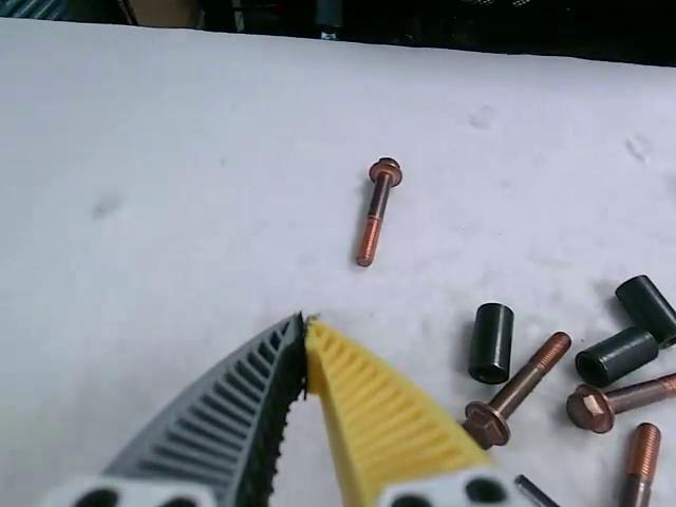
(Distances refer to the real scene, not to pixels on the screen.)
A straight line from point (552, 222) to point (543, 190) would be 2.6 centimeters long.
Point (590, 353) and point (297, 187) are 17.8 centimeters apart.
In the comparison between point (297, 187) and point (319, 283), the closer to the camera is point (319, 283).
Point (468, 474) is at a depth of 8.0 centimeters.
